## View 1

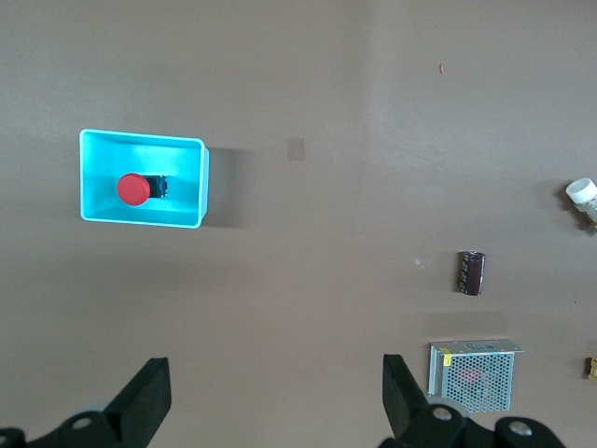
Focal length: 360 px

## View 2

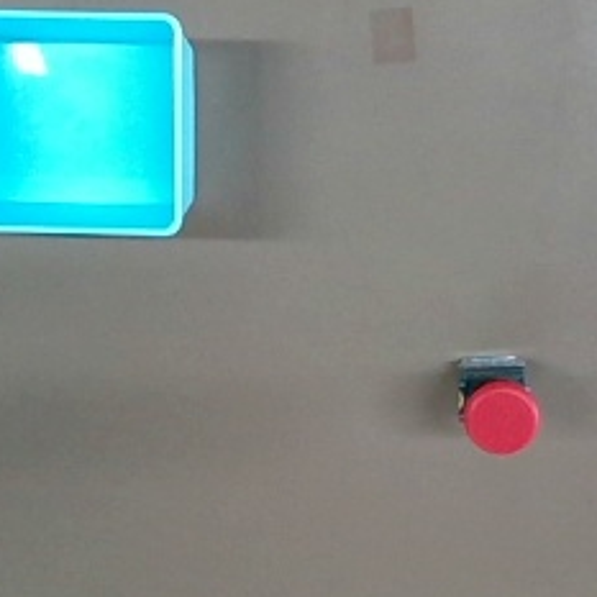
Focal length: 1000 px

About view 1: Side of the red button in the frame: left.
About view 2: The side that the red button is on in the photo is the right.
